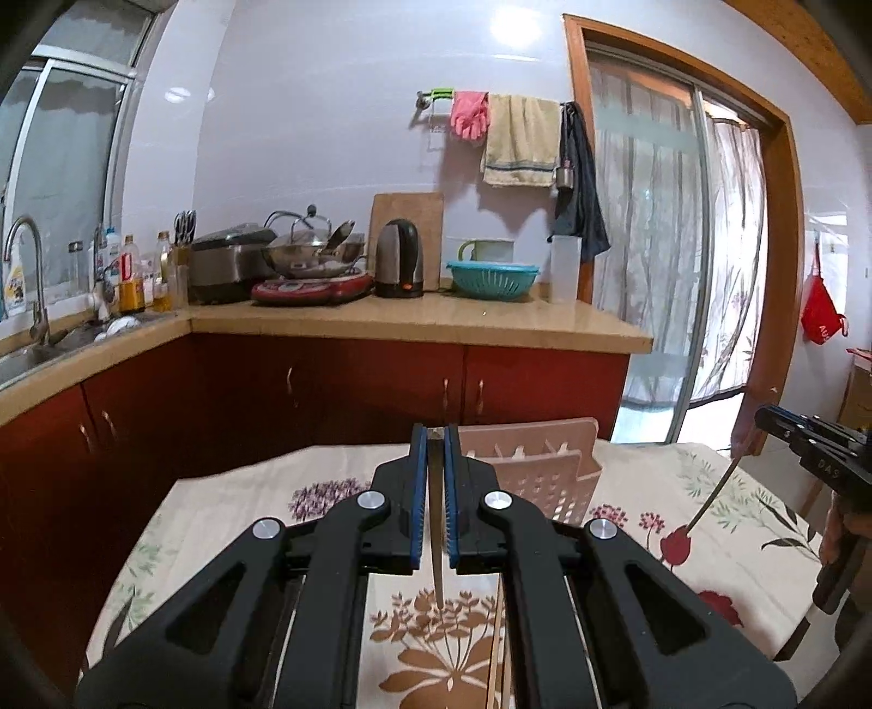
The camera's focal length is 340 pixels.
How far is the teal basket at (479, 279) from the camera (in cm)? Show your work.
Real size ~ 24.1 cm
Opposite edges: (451, 261), (528, 290)
Apparent size = sqrt((528 - 451)**2 + (290 - 261)**2) = 82 px
Distance = focal length * real size / apparent size = 340 * 24.1 / 82 = 99.9 cm
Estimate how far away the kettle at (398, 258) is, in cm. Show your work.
Real size ~ 13.8 cm
Opposite edges: (375, 258), (422, 258)
Apparent size = 422 - 375 = 47 px
Distance = focal length * real size / apparent size = 340 * 13.8 / 47 = 99.8 cm
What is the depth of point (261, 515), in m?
0.376
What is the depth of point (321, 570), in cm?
5.0
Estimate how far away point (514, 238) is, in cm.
114.0
